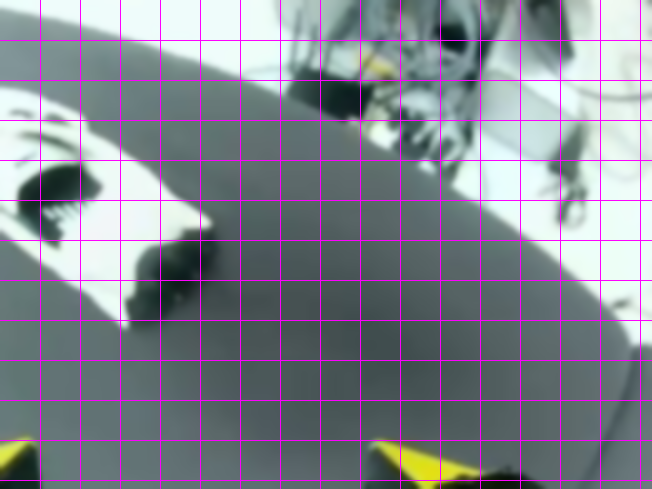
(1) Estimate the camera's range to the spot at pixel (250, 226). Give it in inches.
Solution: 12.3in
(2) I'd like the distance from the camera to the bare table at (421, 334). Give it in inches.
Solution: 11.5in
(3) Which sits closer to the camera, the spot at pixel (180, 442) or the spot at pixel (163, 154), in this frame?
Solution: The spot at pixel (180, 442)
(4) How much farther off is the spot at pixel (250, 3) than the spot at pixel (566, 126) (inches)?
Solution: 18.4in
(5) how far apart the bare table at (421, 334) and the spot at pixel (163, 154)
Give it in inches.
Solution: 9.0in
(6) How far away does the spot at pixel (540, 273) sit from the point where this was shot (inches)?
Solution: 12.0in
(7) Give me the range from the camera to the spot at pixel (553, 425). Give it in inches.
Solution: 10.7in
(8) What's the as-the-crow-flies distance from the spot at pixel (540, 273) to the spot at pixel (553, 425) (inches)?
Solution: 4.1in
